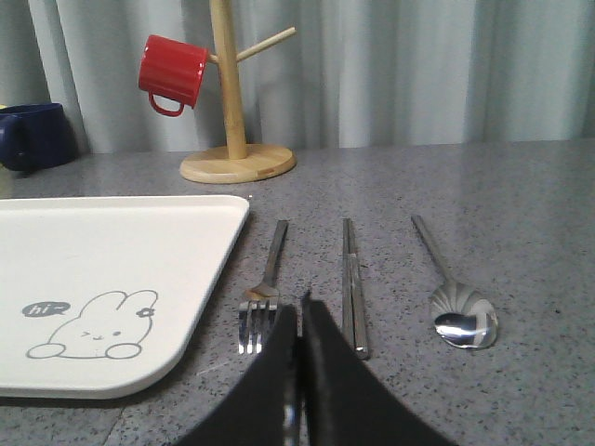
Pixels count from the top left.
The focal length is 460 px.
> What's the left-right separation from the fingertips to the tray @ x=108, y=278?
14.4 cm to the left.
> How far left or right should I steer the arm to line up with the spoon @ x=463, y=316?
9.5 cm to the right.
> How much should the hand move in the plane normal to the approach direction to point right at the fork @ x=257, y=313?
2.6 cm to the left, then 7.8 cm down.
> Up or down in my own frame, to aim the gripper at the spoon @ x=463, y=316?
Down.
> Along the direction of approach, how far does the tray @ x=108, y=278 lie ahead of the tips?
Roughly 20.7 cm.
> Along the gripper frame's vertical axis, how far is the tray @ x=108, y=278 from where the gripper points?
9.7 cm down.
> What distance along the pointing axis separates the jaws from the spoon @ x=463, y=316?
Roughly 13.4 cm.
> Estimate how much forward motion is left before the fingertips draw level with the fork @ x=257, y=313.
Roughly 13.2 cm.
